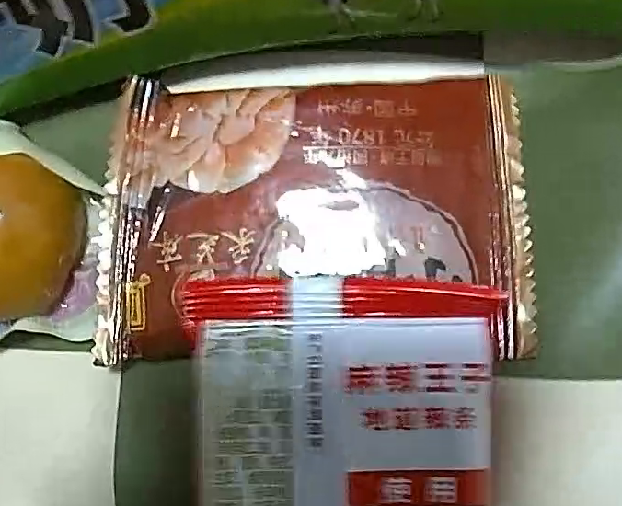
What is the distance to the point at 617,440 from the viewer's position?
0.319ft

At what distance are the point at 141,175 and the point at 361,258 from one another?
55mm

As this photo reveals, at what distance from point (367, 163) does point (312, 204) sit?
15 mm

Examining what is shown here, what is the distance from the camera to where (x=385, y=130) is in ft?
0.40

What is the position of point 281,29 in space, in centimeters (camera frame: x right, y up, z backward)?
(-0.7, 5.2, -12.5)

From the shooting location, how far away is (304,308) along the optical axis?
4.10 inches

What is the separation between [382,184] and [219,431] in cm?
6.0

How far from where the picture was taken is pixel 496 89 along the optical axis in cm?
12.1

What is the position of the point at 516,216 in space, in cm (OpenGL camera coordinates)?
(4.2, 0.9, -11.2)

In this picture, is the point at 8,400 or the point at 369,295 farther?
the point at 8,400

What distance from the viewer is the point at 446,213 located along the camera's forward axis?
11.4 centimetres

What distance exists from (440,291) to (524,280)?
0.02 meters

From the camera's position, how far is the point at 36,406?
129 millimetres

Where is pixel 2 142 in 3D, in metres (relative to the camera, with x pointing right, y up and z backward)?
(-0.077, 0.032, -0.128)

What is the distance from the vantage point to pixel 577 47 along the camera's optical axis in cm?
12.4

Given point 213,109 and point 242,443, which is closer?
point 242,443

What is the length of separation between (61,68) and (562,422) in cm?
14.2

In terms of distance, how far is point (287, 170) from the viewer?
0.403 ft

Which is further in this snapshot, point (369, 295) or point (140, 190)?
point (140, 190)

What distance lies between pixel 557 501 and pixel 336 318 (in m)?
0.06

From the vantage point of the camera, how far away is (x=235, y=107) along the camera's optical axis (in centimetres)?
12.9
